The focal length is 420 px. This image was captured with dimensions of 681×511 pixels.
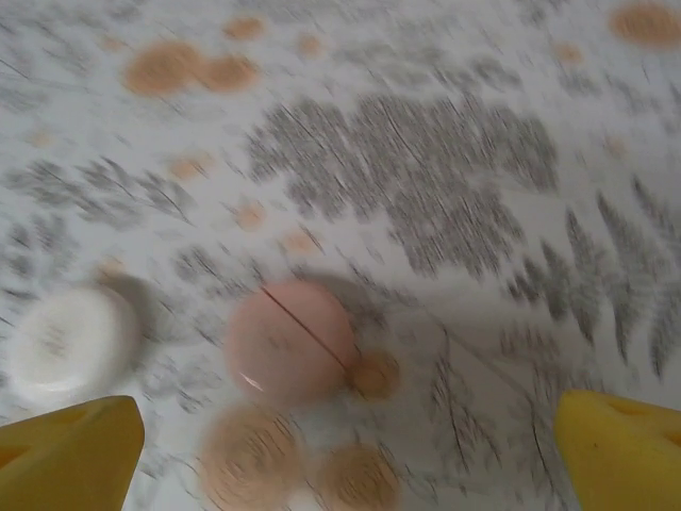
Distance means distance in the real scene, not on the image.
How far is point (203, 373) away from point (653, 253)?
19.8cm

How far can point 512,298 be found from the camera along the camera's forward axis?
0.571ft

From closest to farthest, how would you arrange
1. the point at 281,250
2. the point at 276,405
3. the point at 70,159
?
the point at 276,405, the point at 281,250, the point at 70,159

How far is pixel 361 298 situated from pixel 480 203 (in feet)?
0.238

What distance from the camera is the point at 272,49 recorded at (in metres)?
0.246

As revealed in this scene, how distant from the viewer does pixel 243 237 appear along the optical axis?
194 millimetres

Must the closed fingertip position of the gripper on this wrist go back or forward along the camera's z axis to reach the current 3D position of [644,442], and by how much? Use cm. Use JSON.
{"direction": "back", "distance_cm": 2.6}

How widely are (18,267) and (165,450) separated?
11.6 cm

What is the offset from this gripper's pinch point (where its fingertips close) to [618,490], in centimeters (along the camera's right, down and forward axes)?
(4.8, 0.7, -1.9)

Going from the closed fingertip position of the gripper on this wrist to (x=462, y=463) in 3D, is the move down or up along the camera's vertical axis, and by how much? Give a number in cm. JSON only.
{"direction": "down", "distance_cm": 4.0}

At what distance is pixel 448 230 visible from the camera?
0.189 meters

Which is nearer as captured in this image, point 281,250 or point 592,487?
point 592,487

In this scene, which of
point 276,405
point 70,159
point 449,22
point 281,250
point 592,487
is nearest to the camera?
point 592,487

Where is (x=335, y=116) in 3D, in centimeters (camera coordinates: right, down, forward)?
(-0.4, -7.4, 22.1)

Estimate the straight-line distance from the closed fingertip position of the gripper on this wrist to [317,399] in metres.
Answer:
0.059

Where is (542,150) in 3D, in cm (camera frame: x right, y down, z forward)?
(9.8, -5.2, 20.4)

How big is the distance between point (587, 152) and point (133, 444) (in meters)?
0.221

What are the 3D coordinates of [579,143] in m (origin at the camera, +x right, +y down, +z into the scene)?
(0.118, -0.056, 0.205)

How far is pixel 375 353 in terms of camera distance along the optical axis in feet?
0.551

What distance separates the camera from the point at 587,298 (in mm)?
172

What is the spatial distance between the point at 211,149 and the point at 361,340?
0.127 m

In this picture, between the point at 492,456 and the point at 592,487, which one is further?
the point at 492,456

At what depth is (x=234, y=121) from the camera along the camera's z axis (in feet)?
0.735

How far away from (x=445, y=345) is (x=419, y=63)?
16.0 cm

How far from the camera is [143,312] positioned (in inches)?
7.13

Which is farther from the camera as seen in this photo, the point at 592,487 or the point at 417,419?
the point at 417,419

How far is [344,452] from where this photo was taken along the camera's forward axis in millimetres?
153
